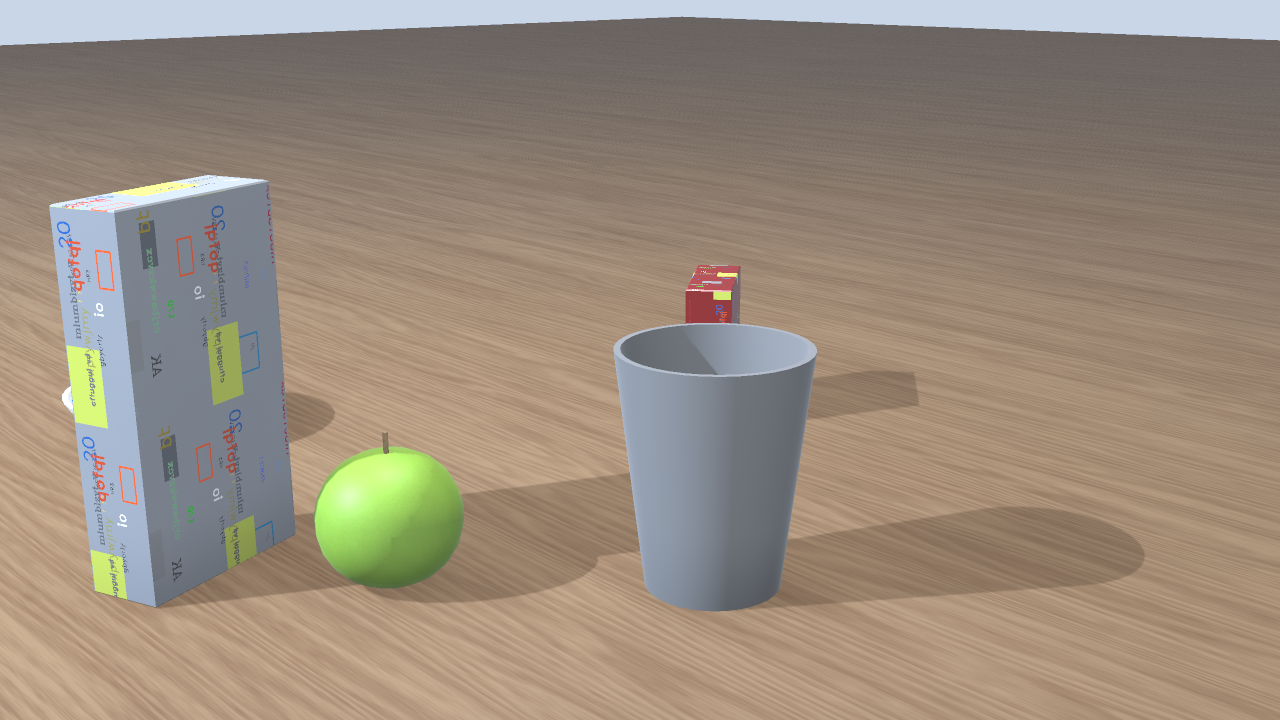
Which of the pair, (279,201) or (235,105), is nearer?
(279,201)

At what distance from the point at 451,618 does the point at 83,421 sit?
0.186 metres

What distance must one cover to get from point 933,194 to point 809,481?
1.024 metres

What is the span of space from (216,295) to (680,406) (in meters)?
0.222

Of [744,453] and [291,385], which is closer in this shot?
[744,453]

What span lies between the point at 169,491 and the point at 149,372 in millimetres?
57

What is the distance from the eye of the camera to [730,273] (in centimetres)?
90.3

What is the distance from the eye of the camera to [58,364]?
1028 mm

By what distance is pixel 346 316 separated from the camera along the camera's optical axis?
116.2 centimetres

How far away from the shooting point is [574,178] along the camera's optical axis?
74.07 inches

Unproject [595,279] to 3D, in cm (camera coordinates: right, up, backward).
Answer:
(-4.0, 7.3, -129.2)

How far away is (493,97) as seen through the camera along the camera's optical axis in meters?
2.973

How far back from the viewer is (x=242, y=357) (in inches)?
26.42

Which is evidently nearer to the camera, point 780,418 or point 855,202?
point 780,418

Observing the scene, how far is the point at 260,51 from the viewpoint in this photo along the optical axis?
4467 mm

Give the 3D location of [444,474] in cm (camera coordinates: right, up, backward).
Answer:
(-9.0, -5.3, -65.5)

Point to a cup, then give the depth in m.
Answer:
(714,456), 0.607 m

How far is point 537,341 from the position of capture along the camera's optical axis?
108.4cm
